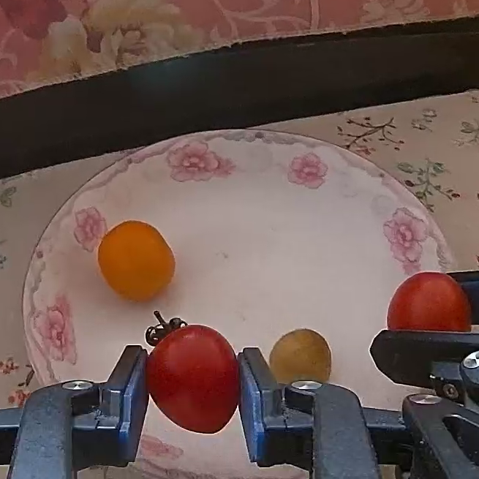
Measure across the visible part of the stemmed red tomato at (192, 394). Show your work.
Actual size: about 2.9 cm
Edges: (191, 325), (194, 432)
Size in pixels = sqrt((194 - 191)^2 + (432 - 325)^2) = 107 px
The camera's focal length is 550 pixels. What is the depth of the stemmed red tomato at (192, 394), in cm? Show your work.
Distance = focal length * actual size / size in pixels = 550 * 2.9 / 107 = 14.9 cm
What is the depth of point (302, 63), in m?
0.315
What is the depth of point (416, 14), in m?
0.306
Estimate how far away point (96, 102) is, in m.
0.303
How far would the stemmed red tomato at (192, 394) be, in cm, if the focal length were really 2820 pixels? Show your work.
Distance = focal length * actual size / size in pixels = 2820 * 2.9 / 107 = 76.4 cm
